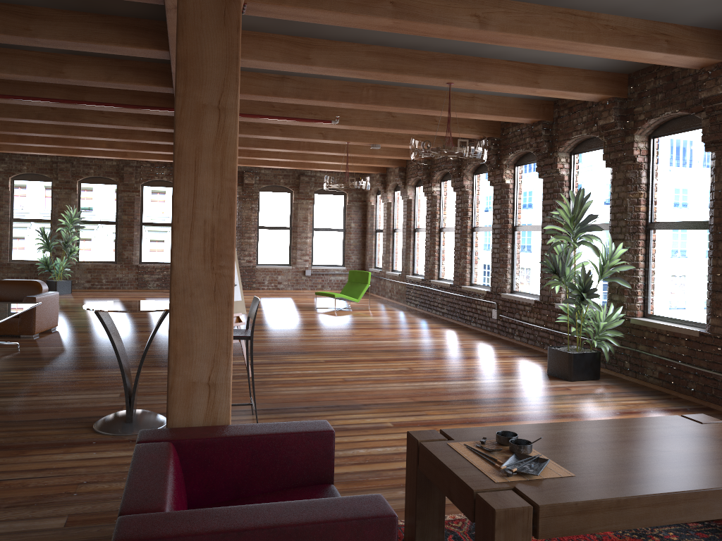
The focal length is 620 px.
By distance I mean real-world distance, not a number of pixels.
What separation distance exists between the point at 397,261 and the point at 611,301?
321 inches

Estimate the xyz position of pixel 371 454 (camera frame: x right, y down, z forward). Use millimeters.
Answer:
(75, 1457, 4281)

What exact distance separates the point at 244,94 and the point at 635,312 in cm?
507

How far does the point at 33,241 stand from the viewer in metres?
15.2

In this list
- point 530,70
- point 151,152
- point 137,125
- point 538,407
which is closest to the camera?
point 538,407

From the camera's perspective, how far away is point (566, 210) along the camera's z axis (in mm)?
6664

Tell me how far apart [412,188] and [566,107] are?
6.08 meters

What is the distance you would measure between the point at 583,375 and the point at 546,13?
12.5 feet

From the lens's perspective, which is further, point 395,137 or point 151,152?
point 151,152

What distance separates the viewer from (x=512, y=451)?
272 centimetres

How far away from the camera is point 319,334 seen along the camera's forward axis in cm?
954

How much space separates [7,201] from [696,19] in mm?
14926

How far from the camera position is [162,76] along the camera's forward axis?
7.03 m

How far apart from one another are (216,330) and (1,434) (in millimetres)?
2645

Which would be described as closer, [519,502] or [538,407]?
[519,502]

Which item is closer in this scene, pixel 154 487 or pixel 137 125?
pixel 154 487

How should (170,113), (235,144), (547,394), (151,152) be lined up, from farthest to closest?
(151,152) → (170,113) → (547,394) → (235,144)

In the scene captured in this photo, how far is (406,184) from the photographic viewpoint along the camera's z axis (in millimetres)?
13983

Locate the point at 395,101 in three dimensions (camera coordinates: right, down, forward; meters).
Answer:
(0.43, -1.74, 7.76)

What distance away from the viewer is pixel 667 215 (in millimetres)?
6648

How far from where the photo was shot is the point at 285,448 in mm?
2783

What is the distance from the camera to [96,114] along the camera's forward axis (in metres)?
9.57

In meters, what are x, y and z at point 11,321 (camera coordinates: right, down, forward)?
(-4.73, 1.08, 8.45)
